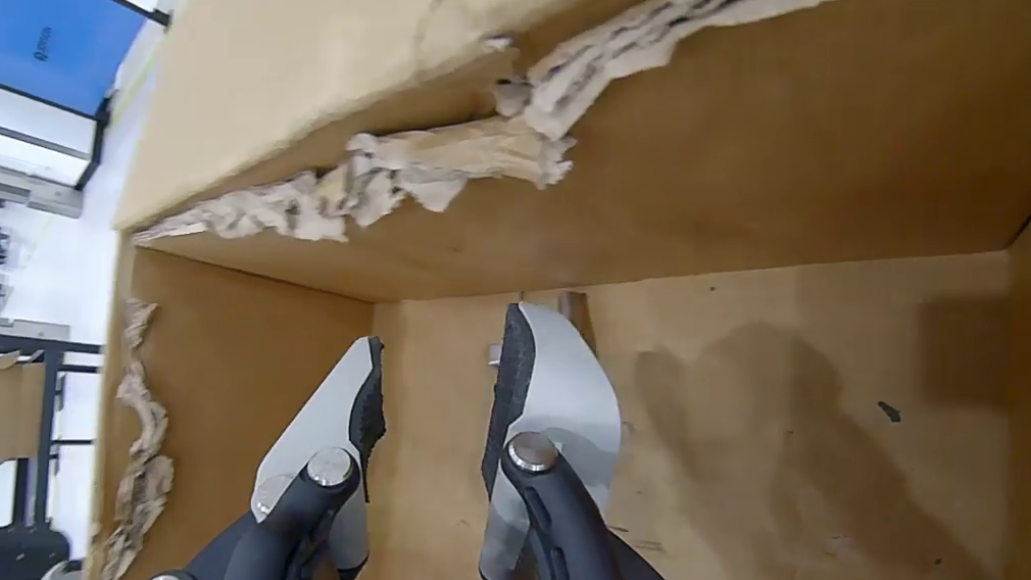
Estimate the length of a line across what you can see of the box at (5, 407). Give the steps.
Actual size ≈ 22.5 cm
Edge pixels: (0, 464), (11, 353)
Size in the image = √((11 - 0)² + (464 - 353)²) = 112 px
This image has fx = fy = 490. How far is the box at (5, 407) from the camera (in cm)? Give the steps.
Depth = focal length × actual size / size in the image = 490 × 22.5 / 112 = 98.4 cm
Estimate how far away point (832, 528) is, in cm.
15.3
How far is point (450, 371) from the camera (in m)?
0.273
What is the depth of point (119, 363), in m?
0.216
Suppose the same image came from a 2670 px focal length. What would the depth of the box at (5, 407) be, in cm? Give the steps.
Depth = focal length × actual size / size in the image = 2670 × 22.5 / 112 = 536.4 cm
